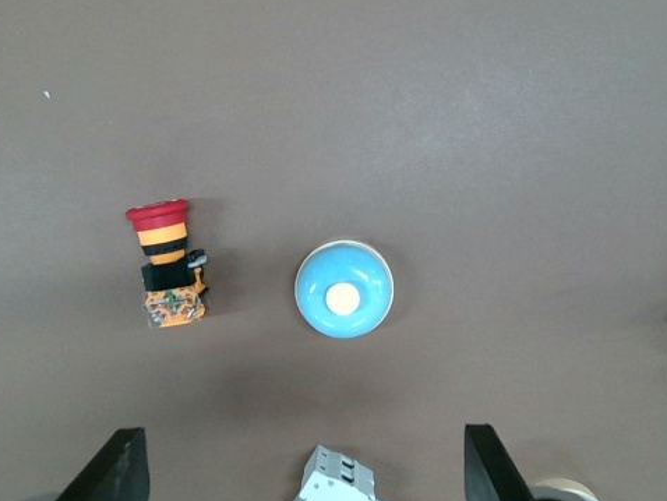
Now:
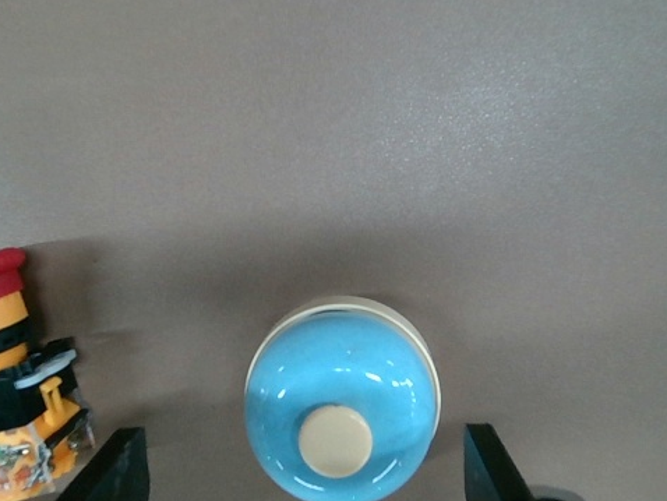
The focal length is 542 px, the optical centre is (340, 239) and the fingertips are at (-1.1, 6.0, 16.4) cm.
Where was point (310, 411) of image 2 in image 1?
[331, 286]
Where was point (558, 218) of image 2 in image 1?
[460, 206]
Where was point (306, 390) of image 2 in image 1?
[329, 277]
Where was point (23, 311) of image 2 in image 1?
[184, 232]
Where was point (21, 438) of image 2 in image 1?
[186, 292]
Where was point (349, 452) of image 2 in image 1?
[348, 304]
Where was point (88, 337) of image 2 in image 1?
[213, 249]
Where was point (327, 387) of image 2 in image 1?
[339, 275]
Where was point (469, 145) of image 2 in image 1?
[418, 167]
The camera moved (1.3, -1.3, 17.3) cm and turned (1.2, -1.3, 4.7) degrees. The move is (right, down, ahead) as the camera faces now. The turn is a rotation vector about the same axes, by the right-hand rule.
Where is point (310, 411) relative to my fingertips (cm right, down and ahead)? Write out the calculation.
In image 1: (331, 286)
Lens distortion: small
Corrected for the turn = (331, 286) rotated by (-1.2, 1.3, -4.7) degrees = (348, 298)
Shift in y = 298 - 411 = -113 px
Pixels from centre = 298 - 239 = 59 px
Depth = (focal length × move down - pixels from centre × move ahead) / shift = (542 × (-1.3) - 59 × 17.3) / (-113) = (-704.6 - 1020.7) / (-113) = -1725.3 / (-113) = 15.3 cm
Right of the camera = (x - centre x) × depth / focal length = (310 - 340) × 15.3 / 542 = -0.8 cm
Down from the camera = (y - centre y) × depth / focal length = (411 - 239) × 15.3 / 542 = 4.9 cm
From the fingertips = (right, down, depth) - fingertips = (-0.8, 4.9, 15.3) - (-1.1, 6.0, 16.4) = (0.3, -1.1, -1.1) cm
Between the fingers? maybe
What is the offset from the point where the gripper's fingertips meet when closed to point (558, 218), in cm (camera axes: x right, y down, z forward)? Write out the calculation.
In image 1: (460, 206)
Lens distortion: small
Corrected for the turn = (460, 206) rotated by (-1.2, 1.3, -4.7) degrees = (470, 207)
Shift in x = 470 - 558 = -88 px
Pixels from centre = 470 - 340 = 130 px
Depth = (focal length × move right - pixels from centre × move ahead) / shift = (542 × 1.3 - 130 × 17.3) / (-88) = (704.6 - 2249) / (-88) = -1544.4 / (-88) = 17.6 cm
Right of the camera = (x - centre x) × depth / focal length = (558 - 340) × 17.6 / 542 = 7.1 cm
Down from the camera = (y - centre y) × depth / focal length = (218 - 239) × 17.6 / 542 = -0.7 cm
From the fingertips = (right, down, depth) - fingertips = (7.1, -0.7, 17.6) - (-1.1, 6.0, 16.4) = (8.2, -6.7, 1.2) cm
Between the fingers? no
